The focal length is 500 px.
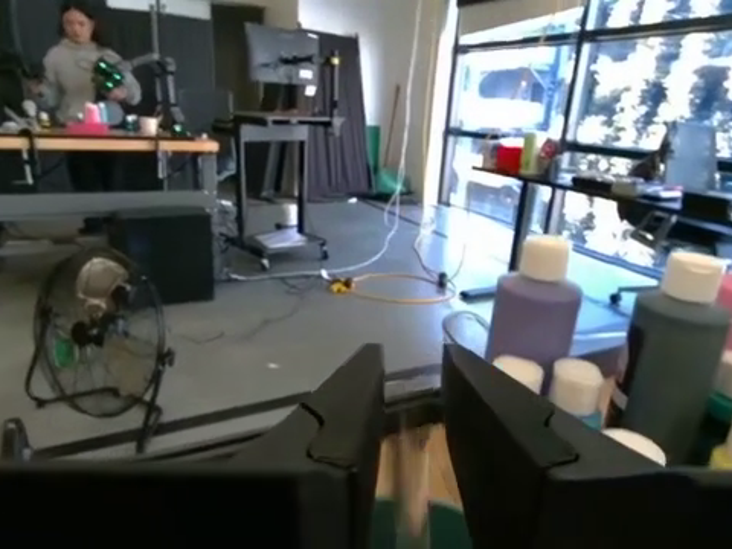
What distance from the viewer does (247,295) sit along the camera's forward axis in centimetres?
281.4

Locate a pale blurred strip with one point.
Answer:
(404, 468)

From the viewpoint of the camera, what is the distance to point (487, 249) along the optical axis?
4.030m

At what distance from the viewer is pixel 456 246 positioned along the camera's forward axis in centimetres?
403.1

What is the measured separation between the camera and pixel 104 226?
2491 mm

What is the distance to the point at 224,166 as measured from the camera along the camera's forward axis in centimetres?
339.1

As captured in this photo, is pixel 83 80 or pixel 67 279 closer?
pixel 67 279

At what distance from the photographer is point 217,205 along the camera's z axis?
2755 mm

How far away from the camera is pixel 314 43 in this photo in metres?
3.065

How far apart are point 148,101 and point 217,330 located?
167.0 centimetres

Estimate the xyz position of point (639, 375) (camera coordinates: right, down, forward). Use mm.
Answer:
(159, 59, 286)

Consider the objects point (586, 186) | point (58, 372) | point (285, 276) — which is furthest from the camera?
point (285, 276)

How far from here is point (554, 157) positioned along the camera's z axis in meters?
2.473

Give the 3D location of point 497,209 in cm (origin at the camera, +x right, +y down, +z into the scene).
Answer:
(123.8, -60.8, 465.0)

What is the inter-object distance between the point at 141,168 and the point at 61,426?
1.525 meters

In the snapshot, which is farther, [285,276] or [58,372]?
[285,276]

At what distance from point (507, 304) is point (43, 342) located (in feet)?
5.900

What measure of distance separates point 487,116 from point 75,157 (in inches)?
144.49
